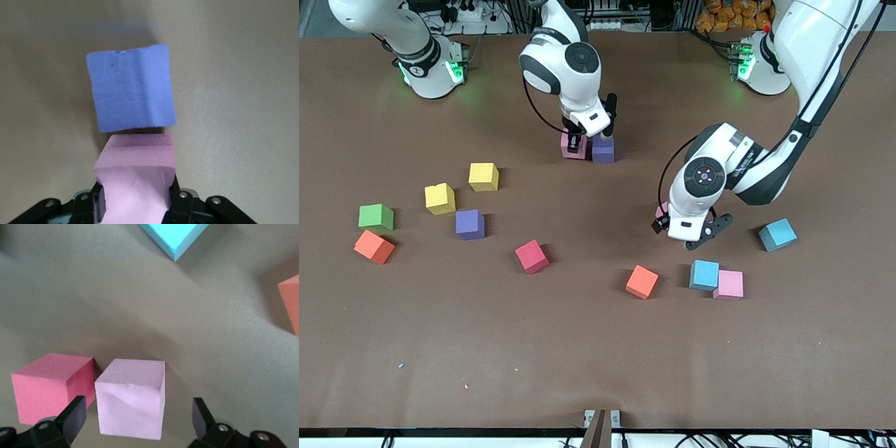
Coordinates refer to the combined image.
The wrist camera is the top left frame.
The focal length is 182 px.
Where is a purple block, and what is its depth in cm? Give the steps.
Location: (131, 93)
Opposite edges: (92, 94), (170, 84)
Apparent span = √((170 − 92)² + (94 − 84)²) = 79 px
Actual span ≈ 5.5 cm
Depth = focal length × actual span / apparent span = 182 × 5.5 / 79 = 12.7 cm
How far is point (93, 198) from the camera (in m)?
0.113
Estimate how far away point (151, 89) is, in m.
0.125
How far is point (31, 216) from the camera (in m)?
0.095
